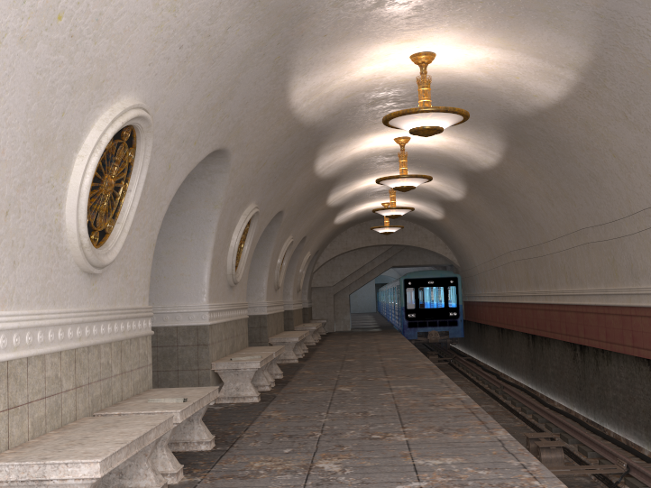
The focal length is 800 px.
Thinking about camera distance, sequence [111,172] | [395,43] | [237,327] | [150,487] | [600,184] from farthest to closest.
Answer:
[237,327] → [600,184] → [395,43] → [111,172] → [150,487]

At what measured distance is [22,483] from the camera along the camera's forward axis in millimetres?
3887

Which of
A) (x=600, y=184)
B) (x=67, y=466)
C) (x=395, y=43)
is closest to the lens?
(x=67, y=466)

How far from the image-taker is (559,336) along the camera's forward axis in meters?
15.0

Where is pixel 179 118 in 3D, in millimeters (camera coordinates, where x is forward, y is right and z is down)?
(6587, -1195, -1030)

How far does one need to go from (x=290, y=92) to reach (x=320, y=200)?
29.4 feet

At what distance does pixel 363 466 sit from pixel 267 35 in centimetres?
364

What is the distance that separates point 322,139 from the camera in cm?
1206

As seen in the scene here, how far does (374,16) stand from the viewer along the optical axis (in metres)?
7.72

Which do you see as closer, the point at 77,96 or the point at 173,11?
the point at 77,96

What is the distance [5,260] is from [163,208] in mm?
2990

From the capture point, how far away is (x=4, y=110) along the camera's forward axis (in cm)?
394

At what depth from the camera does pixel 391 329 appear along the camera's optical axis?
29898 mm

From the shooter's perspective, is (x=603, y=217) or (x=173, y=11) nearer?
(x=173, y=11)

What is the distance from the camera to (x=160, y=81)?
5.75 metres

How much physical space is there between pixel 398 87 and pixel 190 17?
5.47 metres

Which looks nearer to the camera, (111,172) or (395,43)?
(111,172)

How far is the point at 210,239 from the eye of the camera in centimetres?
981

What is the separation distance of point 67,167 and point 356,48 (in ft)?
14.5

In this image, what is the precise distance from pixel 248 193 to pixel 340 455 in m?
5.23

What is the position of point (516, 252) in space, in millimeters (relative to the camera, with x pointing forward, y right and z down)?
(18036, 4319, 183)

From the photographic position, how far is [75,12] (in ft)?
13.7

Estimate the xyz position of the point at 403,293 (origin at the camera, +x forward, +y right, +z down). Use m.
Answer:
(28.16, 2.75, 1.75)
